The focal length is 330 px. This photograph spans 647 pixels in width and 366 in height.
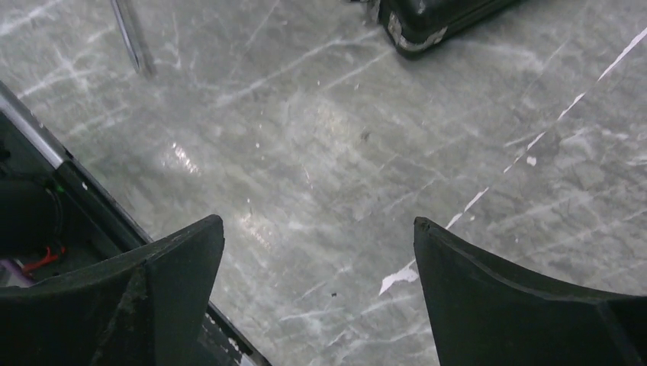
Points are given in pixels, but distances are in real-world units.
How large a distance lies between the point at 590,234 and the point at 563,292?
23.0 cm

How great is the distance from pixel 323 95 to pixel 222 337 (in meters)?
0.21

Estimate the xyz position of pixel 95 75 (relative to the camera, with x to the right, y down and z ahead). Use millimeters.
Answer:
(-197, -89, 275)

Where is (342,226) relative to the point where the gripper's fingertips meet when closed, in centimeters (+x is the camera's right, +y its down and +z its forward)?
(1.6, 1.7, 10.9)

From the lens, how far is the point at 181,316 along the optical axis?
4.22 inches

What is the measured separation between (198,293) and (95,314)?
0.05 meters

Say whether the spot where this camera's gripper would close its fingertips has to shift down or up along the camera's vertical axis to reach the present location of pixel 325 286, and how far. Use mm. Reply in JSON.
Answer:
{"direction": "down", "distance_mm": 64}

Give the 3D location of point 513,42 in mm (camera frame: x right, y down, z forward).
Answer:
(138, -105, 246)

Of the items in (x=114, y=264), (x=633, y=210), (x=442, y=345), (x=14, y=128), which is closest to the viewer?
(x=114, y=264)

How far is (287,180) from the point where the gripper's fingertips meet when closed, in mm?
118

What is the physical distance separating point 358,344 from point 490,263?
19.9 cm

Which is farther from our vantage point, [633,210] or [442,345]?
[633,210]

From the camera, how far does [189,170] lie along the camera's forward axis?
0.27 m

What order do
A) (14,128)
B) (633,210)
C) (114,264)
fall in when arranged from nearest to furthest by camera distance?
(114,264) → (633,210) → (14,128)

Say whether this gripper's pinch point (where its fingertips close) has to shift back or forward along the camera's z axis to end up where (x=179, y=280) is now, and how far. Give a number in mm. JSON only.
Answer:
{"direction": "back", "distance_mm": 43}

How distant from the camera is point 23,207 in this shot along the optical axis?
9.24 inches

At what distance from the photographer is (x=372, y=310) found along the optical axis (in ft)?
0.84

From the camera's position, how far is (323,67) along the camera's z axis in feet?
0.85

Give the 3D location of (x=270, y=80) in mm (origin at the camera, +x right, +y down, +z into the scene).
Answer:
(-47, -80, 262)

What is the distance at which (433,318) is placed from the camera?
118 millimetres

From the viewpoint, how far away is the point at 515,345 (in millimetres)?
66

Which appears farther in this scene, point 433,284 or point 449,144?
point 449,144

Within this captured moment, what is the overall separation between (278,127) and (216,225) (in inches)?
5.40

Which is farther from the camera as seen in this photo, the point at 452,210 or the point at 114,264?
the point at 452,210

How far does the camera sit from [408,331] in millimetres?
254

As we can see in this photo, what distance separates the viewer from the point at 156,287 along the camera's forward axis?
9.2 centimetres

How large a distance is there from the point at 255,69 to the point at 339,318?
0.21m
